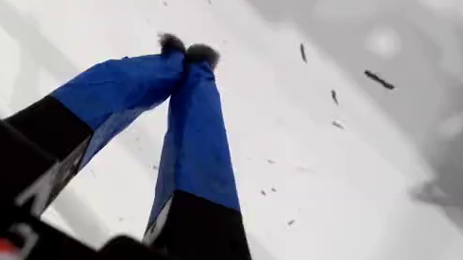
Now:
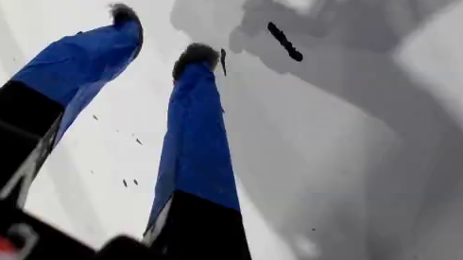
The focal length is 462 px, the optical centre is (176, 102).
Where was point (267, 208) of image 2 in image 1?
[403, 168]
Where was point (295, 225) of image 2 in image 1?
[428, 174]
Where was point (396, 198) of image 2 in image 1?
out of view
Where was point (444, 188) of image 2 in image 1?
out of view
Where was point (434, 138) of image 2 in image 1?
out of view
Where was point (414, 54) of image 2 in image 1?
out of view
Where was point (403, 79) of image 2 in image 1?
out of view
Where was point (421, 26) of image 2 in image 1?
out of view
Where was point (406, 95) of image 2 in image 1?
out of view
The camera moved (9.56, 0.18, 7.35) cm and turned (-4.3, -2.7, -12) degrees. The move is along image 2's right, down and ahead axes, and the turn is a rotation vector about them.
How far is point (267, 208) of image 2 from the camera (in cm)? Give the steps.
In image 1: (403, 168)
Lens distortion: small
Corrected for the turn = (403, 168) rotated by (4.3, 2.7, 12) degrees = (412, 183)
Disparity in x = 412 - 267 = 145 px
Pixels from centre = 412 - 176 = 236 px
Depth = (focal length * move right - pixels from centre * move ahead) / disparity = (462 * 9.56 - 236 * 7.35) / 145 = (4416.72 - 1734.6) / 145 = 2682.12 / 145 = 18.5 cm
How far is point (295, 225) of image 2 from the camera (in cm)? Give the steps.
In image 1: (428, 174)
Lens distortion: small
Corrected for the turn = (428, 174) rotated by (4.3, 2.7, 12) degrees = (436, 194)
Disparity in x = 436 - 295 = 141 px
Pixels from centre = 436 - 176 = 260 px
Depth = (focal length * move right - pixels from centre * move ahead) / disparity = (462 * 9.56 - 260 * 7.35) / 141 = (4416.72 - 1911) / 141 = 2505.72 / 141 = 17.8 cm
